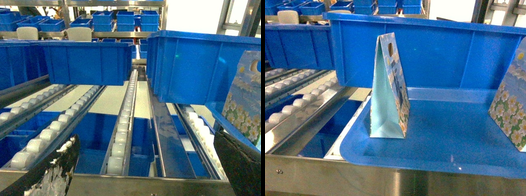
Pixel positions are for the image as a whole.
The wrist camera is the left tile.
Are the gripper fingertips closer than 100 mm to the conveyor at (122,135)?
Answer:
nope
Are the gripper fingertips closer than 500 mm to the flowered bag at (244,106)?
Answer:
yep
